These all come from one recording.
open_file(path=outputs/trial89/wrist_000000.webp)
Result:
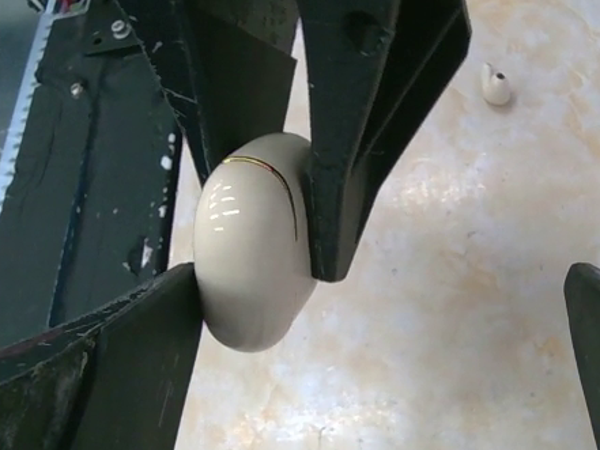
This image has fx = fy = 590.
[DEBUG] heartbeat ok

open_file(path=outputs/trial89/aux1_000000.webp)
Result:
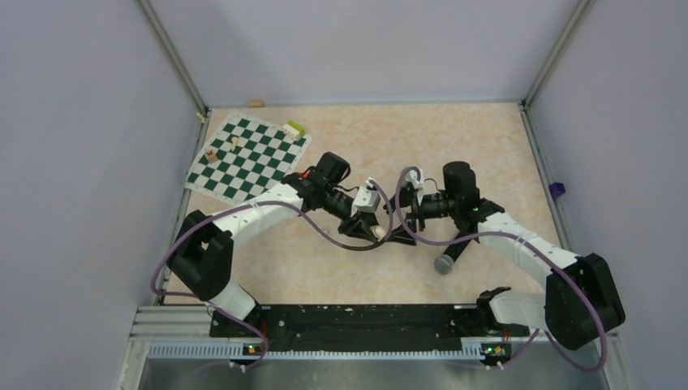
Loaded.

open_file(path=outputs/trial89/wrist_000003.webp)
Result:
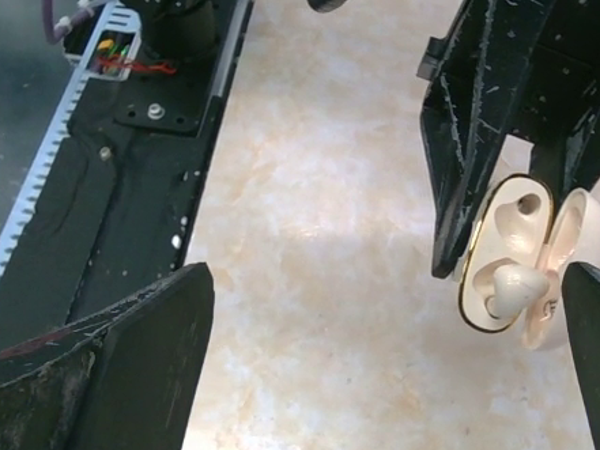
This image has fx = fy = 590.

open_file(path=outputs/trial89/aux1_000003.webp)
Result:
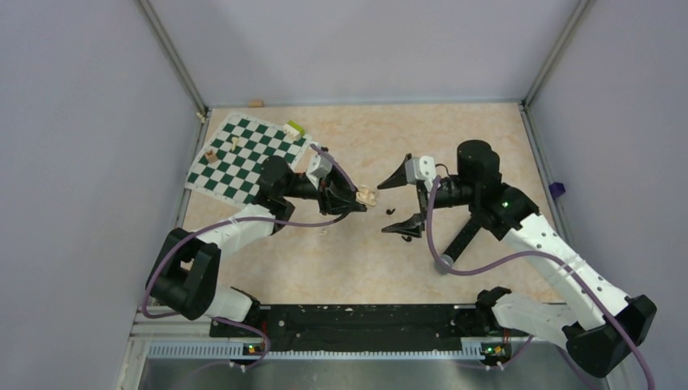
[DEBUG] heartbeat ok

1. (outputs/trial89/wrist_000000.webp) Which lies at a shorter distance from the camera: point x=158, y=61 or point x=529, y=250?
point x=158, y=61
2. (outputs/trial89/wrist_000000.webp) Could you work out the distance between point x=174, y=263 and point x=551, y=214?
216 mm
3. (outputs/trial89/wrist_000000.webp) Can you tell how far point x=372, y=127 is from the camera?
140 mm
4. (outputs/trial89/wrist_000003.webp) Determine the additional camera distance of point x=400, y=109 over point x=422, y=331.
96 mm
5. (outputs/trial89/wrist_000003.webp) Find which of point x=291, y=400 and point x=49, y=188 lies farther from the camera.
point x=49, y=188
